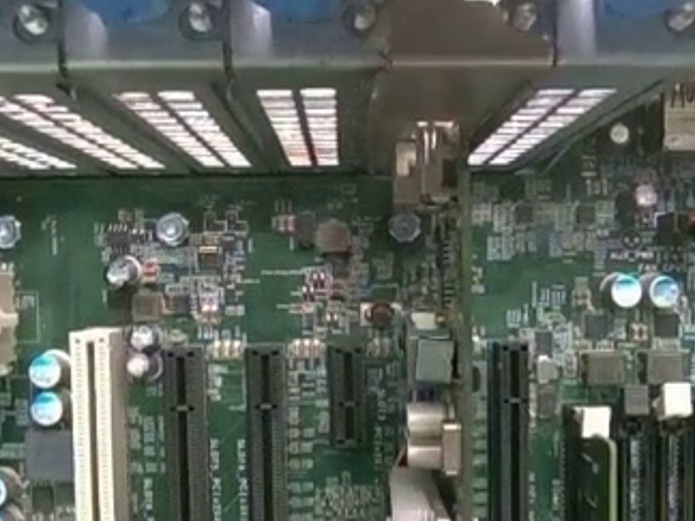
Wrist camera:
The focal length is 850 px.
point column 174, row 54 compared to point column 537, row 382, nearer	point column 174, row 54
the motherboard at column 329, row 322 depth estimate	21.3 centimeters
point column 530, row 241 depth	21.4 centimeters
